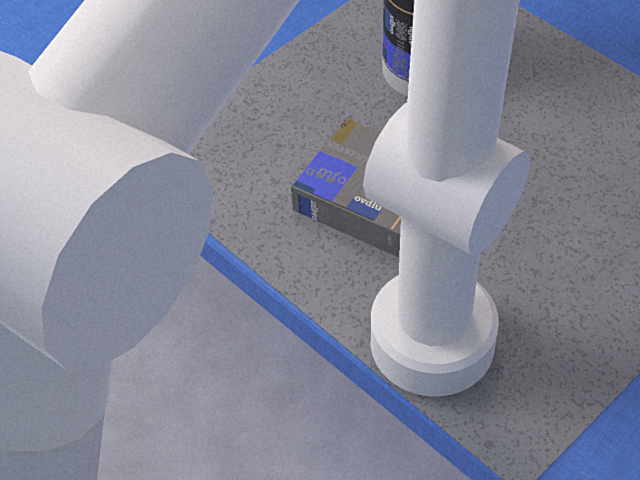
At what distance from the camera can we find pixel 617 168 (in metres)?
0.795

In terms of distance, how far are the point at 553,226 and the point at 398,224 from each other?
111mm

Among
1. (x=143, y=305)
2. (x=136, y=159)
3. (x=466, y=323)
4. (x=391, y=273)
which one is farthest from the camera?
(x=391, y=273)

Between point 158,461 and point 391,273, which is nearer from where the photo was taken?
point 391,273

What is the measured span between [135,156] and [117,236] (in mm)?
19

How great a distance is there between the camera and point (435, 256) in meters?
0.599

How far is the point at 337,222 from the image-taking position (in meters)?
0.761

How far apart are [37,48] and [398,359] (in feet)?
1.369

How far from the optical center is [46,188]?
9.83 inches

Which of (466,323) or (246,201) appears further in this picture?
(246,201)

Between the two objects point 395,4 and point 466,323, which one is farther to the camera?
point 395,4

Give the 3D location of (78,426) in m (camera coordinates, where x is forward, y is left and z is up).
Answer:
(0.314, 0.067, -0.052)

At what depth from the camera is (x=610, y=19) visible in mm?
892

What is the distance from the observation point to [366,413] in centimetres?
138.4

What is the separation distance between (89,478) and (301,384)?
3.536ft

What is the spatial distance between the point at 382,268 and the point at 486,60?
0.902ft

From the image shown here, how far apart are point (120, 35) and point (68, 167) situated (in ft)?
0.137

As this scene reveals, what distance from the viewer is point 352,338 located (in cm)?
71.5

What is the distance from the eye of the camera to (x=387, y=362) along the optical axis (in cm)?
67.8

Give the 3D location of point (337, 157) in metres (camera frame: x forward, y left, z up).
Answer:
(0.774, -0.012, 0.057)

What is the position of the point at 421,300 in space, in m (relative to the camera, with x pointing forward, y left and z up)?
(0.636, -0.057, -0.034)

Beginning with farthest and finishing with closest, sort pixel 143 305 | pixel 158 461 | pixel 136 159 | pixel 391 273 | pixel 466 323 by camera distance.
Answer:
pixel 158 461
pixel 391 273
pixel 466 323
pixel 143 305
pixel 136 159

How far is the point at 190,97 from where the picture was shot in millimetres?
282
